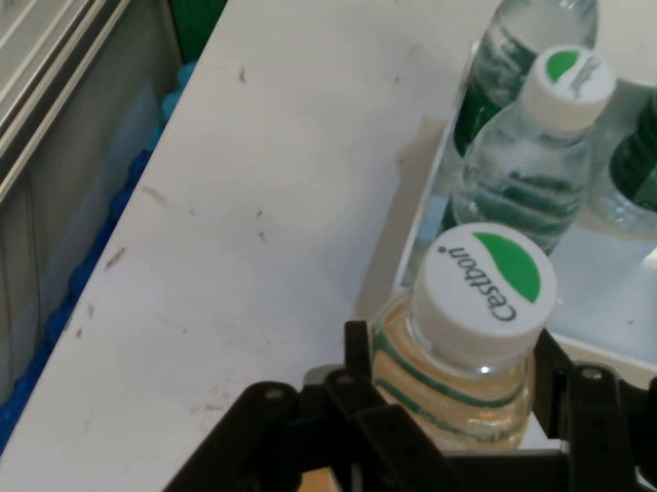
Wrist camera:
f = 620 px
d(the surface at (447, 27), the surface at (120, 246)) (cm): 32.6
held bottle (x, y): (480, 339)
